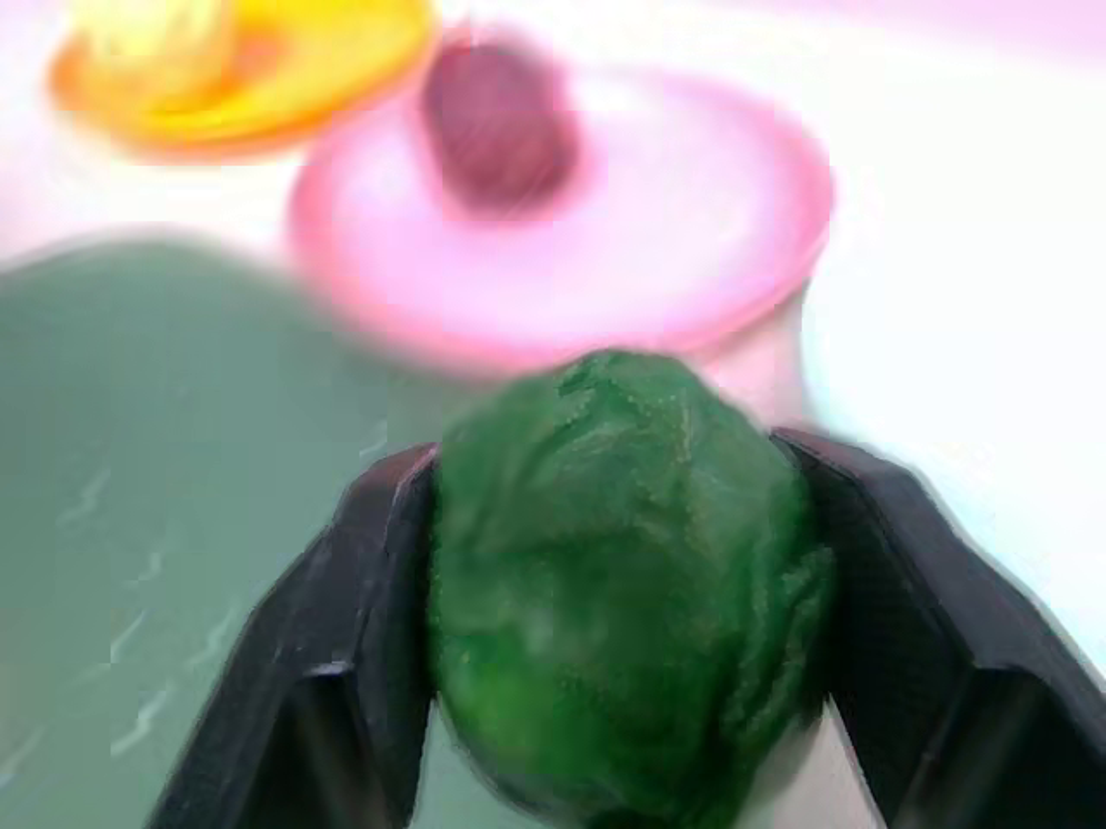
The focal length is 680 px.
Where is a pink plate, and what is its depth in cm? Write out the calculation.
Location: (688, 223)
Edge pixels: (297, 252), (832, 187)
Size in the image = sqrt((832 - 297)^2 + (252 - 187)^2) = 539 px
Actual size: about 18.7 cm
Distance from the camera = focal length * actual size / size in the image = 680 * 18.7 / 539 = 23.6 cm
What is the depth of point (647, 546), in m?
0.064
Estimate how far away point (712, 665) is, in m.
0.063
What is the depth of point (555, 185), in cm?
26.3
